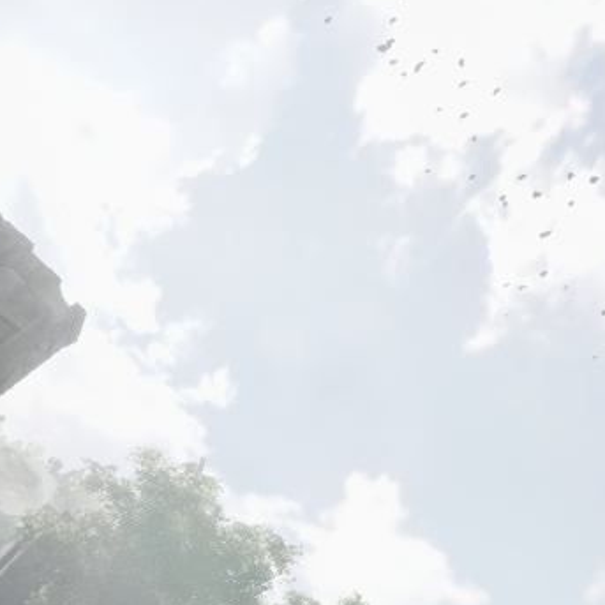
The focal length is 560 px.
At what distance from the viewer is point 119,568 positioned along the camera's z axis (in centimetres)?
1655

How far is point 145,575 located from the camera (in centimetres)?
1615

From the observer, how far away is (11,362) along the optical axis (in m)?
8.62

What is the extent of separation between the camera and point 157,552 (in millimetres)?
18232

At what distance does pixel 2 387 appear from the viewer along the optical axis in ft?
39.4

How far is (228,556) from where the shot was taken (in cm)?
1905

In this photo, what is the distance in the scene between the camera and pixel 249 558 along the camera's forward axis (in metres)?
17.1
